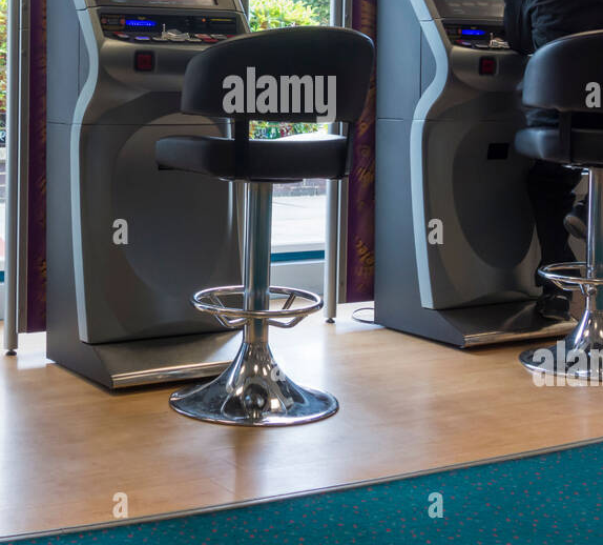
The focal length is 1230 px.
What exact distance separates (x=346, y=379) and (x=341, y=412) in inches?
17.1

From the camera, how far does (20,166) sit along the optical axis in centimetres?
445

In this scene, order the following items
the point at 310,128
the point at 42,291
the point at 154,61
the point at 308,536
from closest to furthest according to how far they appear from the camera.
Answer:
1. the point at 308,536
2. the point at 154,61
3. the point at 42,291
4. the point at 310,128

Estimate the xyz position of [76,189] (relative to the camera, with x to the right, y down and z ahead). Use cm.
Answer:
(-74, -27, 400)

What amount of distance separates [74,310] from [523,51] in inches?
73.0

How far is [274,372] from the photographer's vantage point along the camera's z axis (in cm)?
380

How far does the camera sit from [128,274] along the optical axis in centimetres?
411

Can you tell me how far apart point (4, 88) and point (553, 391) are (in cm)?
269

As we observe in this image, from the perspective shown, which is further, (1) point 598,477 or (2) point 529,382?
(2) point 529,382

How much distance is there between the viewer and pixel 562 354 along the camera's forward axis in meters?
4.47

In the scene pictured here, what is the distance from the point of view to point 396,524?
287cm

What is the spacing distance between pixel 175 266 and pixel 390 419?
933 mm

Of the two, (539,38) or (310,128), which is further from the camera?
(310,128)

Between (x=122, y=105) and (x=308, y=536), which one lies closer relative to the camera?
(x=308, y=536)

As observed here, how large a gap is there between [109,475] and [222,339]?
1148mm

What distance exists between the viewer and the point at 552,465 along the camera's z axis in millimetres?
3332

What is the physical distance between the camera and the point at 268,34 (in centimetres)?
330

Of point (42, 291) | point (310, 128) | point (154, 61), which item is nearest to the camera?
point (154, 61)

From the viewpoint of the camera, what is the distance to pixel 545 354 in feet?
14.8

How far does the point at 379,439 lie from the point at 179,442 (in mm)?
562

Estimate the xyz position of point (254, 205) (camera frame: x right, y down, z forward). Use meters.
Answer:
(-0.14, -0.20, 3.65)

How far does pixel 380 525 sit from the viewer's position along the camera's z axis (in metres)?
2.86

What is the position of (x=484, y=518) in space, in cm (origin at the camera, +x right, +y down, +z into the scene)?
(42, 56, 292)
